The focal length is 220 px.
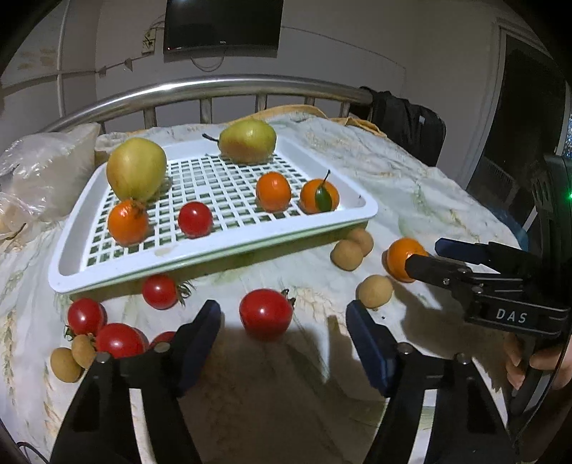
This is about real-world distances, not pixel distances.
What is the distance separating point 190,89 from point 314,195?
42.0 cm

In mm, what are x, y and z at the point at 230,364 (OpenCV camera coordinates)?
(-31, 71, 116)

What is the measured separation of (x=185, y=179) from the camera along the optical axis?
25.3 centimetres

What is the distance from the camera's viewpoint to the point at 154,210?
202 millimetres

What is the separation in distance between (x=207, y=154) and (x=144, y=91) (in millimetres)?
269

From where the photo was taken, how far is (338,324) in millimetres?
145

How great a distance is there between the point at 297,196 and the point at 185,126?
34.0cm

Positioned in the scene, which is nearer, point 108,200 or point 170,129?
point 108,200

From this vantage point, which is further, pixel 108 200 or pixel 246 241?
pixel 108 200

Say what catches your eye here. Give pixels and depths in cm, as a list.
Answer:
- white tray [202, 247]: 13.6 cm
- red tomato [265, 312]: 12.1 cm

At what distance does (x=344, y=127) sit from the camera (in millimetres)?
450

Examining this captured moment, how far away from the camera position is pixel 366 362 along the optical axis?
8.1cm

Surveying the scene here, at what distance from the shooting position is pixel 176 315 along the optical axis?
0.13 m

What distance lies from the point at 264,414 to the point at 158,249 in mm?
122

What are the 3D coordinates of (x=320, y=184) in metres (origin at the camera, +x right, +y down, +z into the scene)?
(0.036, -0.059, 0.202)

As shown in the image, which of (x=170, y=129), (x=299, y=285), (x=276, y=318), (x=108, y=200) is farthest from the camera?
(x=170, y=129)

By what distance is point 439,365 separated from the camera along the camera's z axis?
2.33 inches

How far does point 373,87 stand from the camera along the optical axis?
1.51 meters
